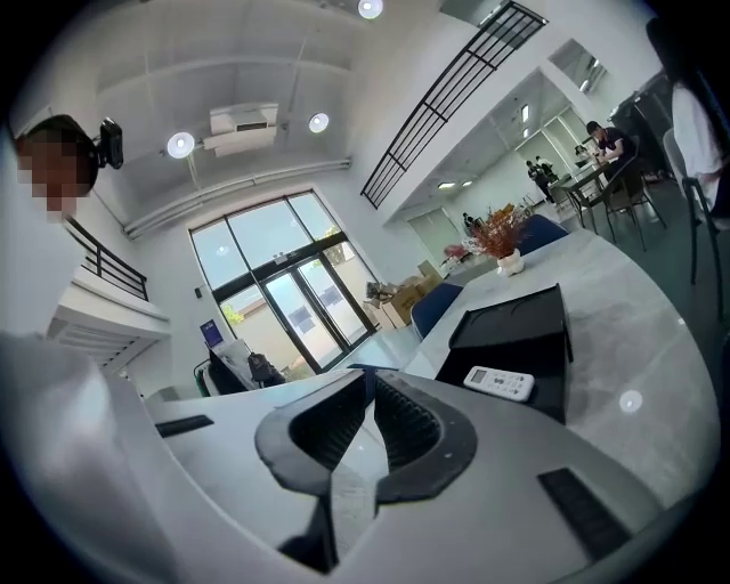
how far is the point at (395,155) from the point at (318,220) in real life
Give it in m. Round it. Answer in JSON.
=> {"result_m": 2.5}
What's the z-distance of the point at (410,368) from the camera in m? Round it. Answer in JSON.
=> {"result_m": 0.5}
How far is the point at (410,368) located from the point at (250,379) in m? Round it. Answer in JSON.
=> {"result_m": 2.9}
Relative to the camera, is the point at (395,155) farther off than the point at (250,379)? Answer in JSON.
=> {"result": true}
